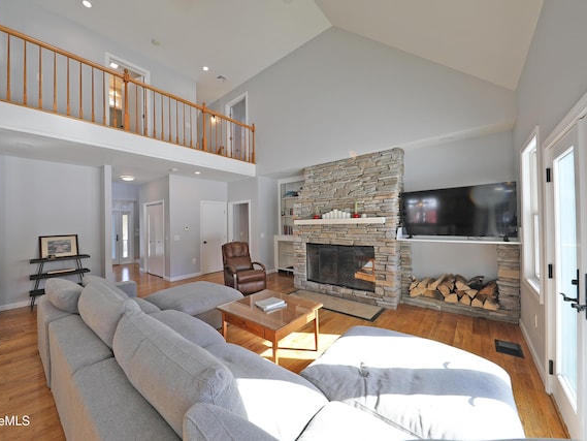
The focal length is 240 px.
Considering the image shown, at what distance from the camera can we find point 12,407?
5.58 ft

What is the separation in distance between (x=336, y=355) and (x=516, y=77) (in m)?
3.52

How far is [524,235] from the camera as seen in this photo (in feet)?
9.37

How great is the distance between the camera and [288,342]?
271 cm

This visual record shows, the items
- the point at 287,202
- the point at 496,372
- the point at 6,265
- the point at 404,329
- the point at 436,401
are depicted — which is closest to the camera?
the point at 436,401

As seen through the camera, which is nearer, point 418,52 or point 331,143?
point 418,52

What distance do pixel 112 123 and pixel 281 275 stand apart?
529 centimetres

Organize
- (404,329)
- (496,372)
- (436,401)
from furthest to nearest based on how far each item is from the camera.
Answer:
1. (404,329)
2. (496,372)
3. (436,401)

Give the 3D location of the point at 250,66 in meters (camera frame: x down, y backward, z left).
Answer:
(-3.59, -5.63, 1.03)

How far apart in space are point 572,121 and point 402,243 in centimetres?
277

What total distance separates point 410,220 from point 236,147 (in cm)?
509

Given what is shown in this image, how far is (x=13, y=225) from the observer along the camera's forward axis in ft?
12.1

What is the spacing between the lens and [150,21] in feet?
14.0

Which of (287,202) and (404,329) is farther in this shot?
(287,202)

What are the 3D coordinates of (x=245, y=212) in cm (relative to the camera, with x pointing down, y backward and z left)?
(-24, -711, 146)

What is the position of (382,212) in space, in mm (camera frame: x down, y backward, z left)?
(-129, -3922, -1385)

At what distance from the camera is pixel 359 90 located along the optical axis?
4249mm

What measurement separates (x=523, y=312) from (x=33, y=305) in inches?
271

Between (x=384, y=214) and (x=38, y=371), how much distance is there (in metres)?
4.42

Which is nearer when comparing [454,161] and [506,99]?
[506,99]

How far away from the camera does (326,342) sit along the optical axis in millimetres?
2727

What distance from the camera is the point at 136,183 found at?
6461mm

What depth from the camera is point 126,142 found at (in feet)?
11.7
